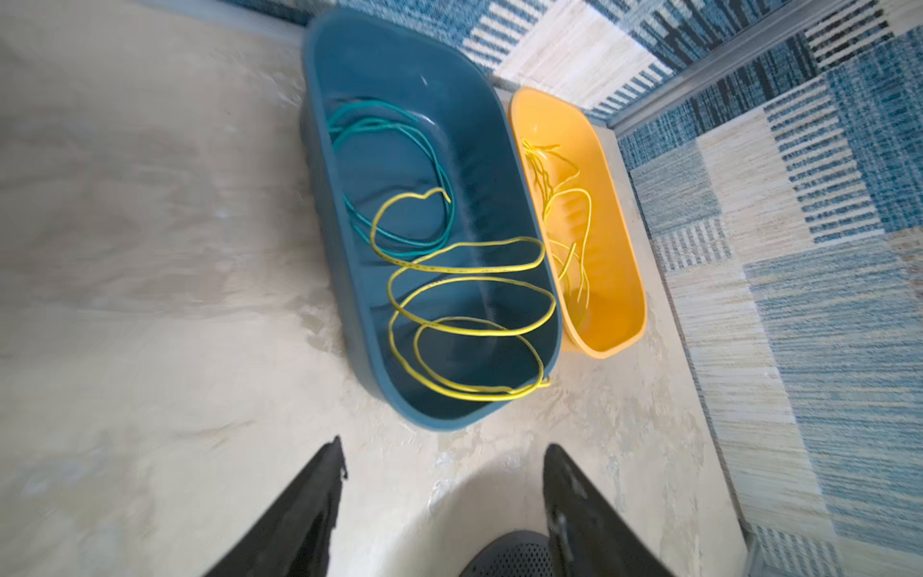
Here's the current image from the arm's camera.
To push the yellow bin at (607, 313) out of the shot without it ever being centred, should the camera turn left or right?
left

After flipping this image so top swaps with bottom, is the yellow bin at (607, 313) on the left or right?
right

